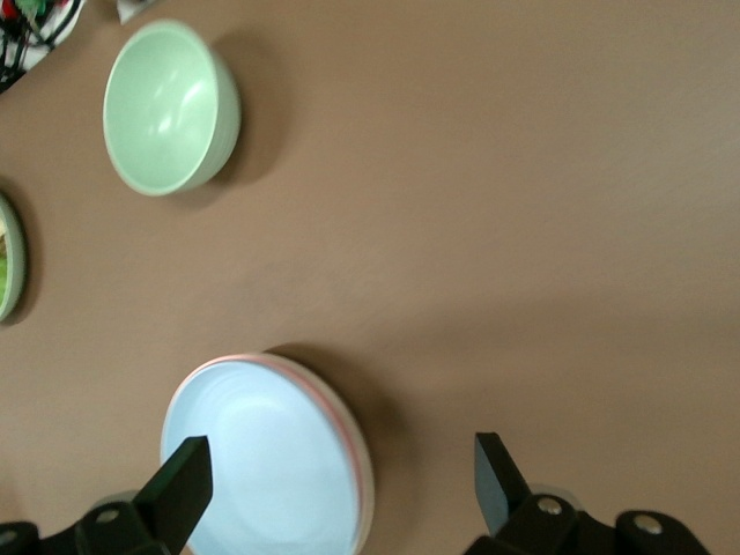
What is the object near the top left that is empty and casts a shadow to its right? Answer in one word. Bowl
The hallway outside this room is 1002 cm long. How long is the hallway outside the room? The hallway is 1002 cm long.
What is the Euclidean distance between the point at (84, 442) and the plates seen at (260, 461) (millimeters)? 282 millimeters
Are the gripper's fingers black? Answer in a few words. Yes, they are black.
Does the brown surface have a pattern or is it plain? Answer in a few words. Plain, with no pattern
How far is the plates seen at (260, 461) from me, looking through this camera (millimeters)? 361 millimeters
